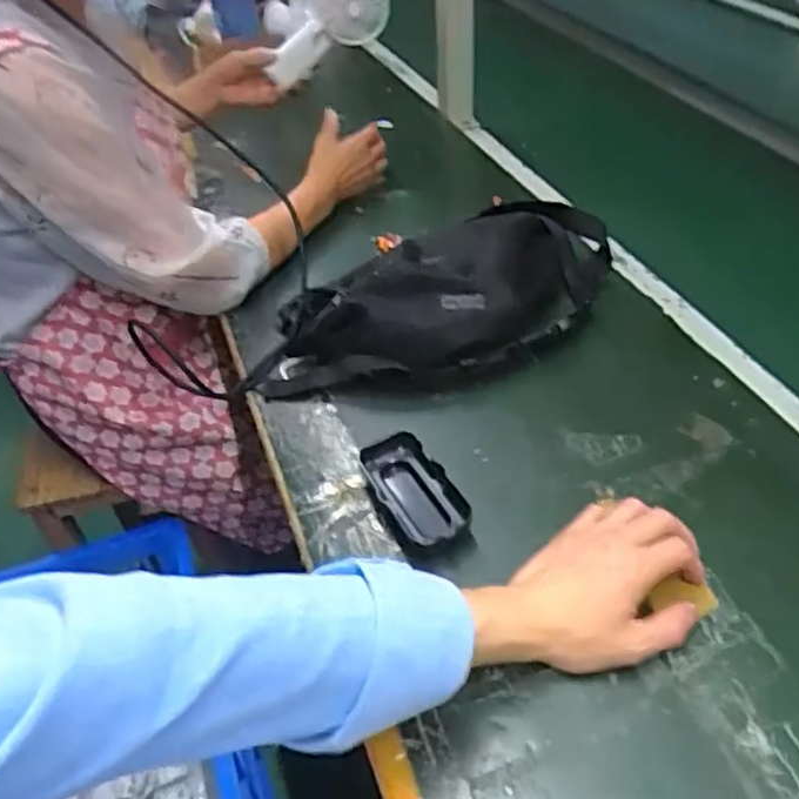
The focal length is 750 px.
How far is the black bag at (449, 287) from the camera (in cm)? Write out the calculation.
Opposite edges: (246, 385), (607, 248)
Physical size ≈ 37.1 cm
Size in the image = √((607 - 246)² + (385 - 248)²) = 386 px
Depth = focal length × physical size / size in the image = 750 × 37.1 / 386 = 72.1 cm
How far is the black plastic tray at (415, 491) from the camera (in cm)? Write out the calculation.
Opposite edges: (376, 442), (450, 545)
Physical size ≈ 9.8 cm
Size in the image = √((450 - 376)² + (545 - 442)²) = 127 px
Depth = focal length × physical size / size in the image = 750 × 9.8 / 127 = 57.9 cm
